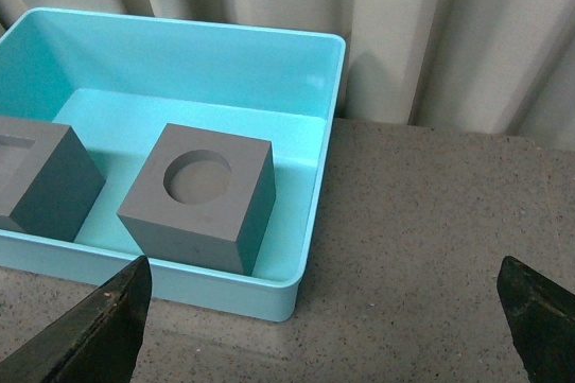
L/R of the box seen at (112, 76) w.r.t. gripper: Left
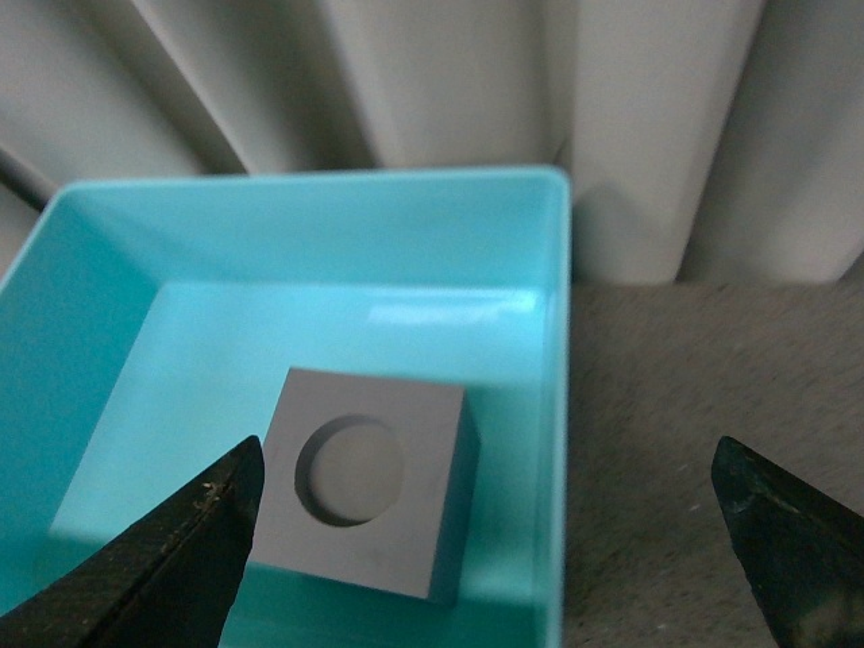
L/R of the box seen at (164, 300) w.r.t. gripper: Left
